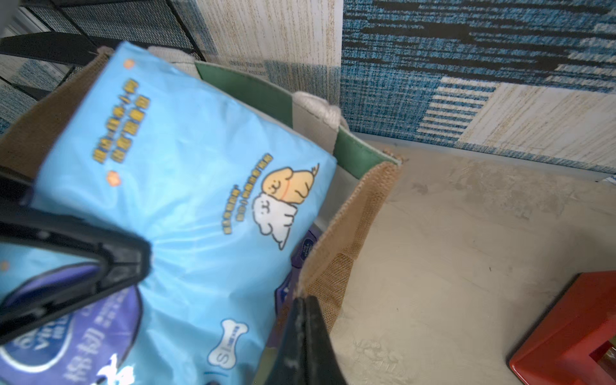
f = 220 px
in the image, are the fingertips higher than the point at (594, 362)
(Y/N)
Y.
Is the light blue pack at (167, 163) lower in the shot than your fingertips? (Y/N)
N.
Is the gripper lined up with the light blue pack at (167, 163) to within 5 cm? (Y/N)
N.
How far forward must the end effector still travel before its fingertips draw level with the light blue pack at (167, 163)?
2.2 cm.
